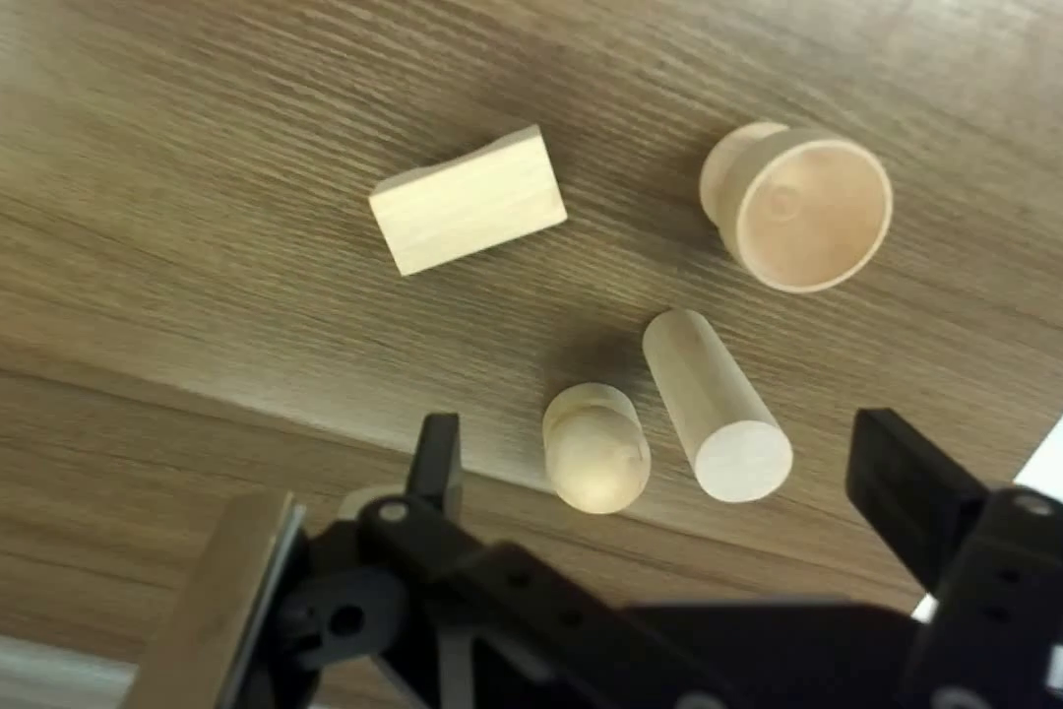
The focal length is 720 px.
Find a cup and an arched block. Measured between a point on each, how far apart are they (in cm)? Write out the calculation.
Cup: at (809, 211), depth ≈ 23.9 cm
Arched block: at (469, 204), depth ≈ 24.8 cm
Difference across the image ≈ 11.3 cm
Depth difference = 24.8 − 23.9 = 0.9 cm
Distance = √(difference across the image² + depth difference²) = √(11.3² + 0.9²) = 11.3 cm
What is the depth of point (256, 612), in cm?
9.0
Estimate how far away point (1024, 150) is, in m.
0.274
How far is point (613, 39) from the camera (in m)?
0.255
